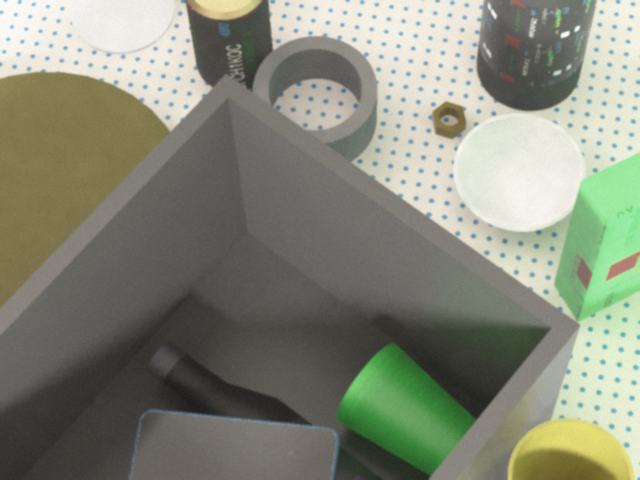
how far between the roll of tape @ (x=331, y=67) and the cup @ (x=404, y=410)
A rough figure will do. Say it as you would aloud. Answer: one foot
